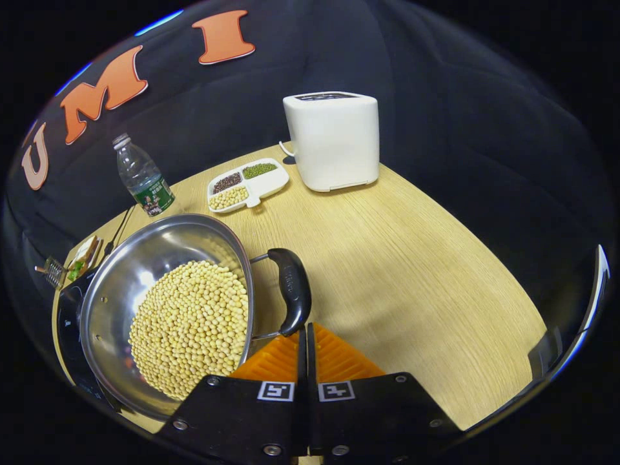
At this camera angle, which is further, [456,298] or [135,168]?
[135,168]

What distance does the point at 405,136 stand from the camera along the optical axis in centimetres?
58.3

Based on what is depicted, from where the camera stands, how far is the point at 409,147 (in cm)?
60.1

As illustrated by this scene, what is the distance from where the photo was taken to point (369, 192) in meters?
0.300

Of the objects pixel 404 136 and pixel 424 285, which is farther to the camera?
pixel 404 136

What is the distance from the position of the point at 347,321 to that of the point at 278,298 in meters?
0.075

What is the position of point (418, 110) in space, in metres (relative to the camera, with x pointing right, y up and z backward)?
(0.352, 0.445, -0.480)

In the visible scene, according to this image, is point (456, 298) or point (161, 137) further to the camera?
point (161, 137)

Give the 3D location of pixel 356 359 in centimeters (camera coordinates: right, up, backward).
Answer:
(2.5, -7.6, -8.8)

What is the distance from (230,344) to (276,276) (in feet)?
0.320

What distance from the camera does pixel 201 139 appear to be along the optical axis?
1.657 feet

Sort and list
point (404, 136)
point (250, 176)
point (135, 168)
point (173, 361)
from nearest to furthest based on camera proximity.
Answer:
point (173, 361) → point (135, 168) → point (250, 176) → point (404, 136)

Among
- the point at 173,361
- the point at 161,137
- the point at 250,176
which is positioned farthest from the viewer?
the point at 161,137

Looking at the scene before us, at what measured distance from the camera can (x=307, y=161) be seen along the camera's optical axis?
273 millimetres

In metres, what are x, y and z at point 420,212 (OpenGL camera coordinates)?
(0.152, 0.033, -0.254)

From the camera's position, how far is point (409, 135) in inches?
22.44

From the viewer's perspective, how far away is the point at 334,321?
17.1cm

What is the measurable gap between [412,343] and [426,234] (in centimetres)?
14.6

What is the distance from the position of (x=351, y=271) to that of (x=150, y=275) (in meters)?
0.278

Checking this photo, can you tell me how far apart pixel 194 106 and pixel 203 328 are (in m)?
0.627

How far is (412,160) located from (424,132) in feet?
0.437

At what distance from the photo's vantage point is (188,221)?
0.746 feet

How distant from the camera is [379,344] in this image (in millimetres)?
146
